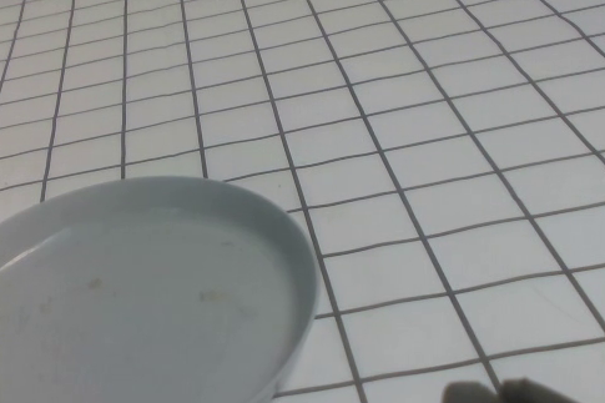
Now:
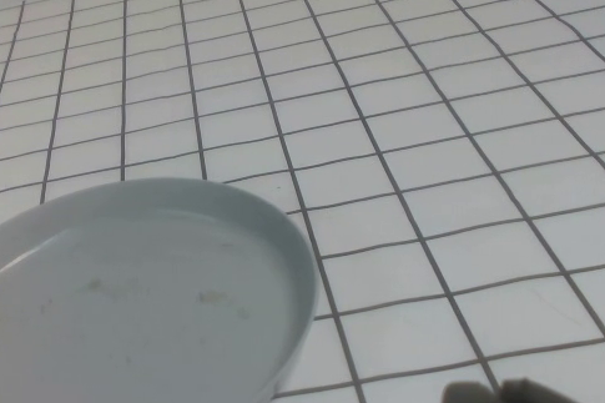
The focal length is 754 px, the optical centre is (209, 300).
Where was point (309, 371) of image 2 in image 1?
[311, 370]
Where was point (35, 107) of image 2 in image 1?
[35, 106]
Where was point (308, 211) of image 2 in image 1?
[309, 209]
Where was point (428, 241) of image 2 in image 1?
[429, 239]
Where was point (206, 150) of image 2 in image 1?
[207, 148]
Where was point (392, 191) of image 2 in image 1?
[393, 189]
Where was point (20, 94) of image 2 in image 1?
[20, 92]
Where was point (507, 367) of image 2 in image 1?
[508, 366]
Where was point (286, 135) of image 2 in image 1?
[287, 133]
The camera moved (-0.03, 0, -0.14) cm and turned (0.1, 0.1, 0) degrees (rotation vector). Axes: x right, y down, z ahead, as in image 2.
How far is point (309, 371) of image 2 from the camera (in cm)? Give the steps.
In image 1: (311, 370)
Lens distortion: small
Without the rotation = (311, 370) rotated by (-0.1, -0.1, 0) degrees = (310, 371)
Disparity in x = 310 − 309 = 1 px, too small to triangulate
Depth ≈ 30.8 cm
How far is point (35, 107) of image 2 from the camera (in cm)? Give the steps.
In image 1: (35, 106)
Lens distortion: small
Without the rotation = (35, 106) rotated by (-0.1, -0.1, 0) degrees = (34, 107)
Disparity in x = 34 − 35 = -1 px, too small to triangulate
Depth ≈ 54.8 cm
